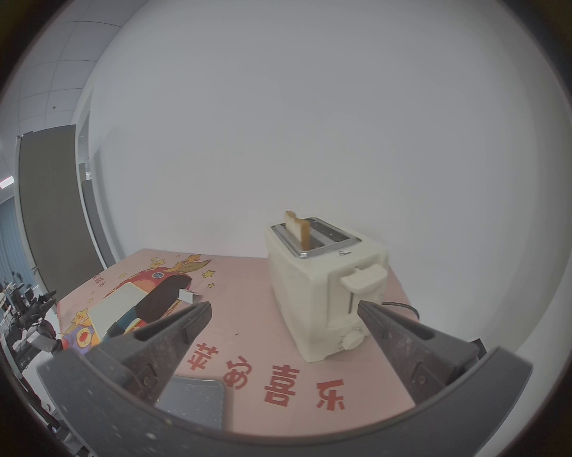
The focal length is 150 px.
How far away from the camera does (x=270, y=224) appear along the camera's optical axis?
308 millimetres

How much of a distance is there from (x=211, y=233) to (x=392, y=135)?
0.631 meters

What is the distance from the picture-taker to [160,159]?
0.485 metres

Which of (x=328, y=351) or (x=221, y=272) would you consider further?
(x=221, y=272)

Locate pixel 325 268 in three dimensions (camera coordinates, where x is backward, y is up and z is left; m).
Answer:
(-0.146, -0.039, -0.039)

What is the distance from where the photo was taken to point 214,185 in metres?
0.462

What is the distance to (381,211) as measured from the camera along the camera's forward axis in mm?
369

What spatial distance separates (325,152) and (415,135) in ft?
0.786

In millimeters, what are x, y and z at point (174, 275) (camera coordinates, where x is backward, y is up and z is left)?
(-323, -119, 278)

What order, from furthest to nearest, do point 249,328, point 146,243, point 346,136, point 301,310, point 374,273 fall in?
point 146,243, point 346,136, point 249,328, point 301,310, point 374,273

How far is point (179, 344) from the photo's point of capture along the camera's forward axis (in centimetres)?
5.6

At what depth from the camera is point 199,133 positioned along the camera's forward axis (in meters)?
0.414

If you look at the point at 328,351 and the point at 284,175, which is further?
the point at 284,175

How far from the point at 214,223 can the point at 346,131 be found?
1.607 ft

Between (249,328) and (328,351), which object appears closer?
(328,351)

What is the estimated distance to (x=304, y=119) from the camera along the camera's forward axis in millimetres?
339

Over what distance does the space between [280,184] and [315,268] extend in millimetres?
307

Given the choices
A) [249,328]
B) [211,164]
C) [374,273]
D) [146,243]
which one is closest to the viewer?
[374,273]

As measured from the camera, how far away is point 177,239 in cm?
59.6

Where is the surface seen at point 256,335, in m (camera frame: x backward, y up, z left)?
(-0.239, -0.192, 0.053)

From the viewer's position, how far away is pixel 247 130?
0.380 meters

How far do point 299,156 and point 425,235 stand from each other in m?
0.418

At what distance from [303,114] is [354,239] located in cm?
33.4
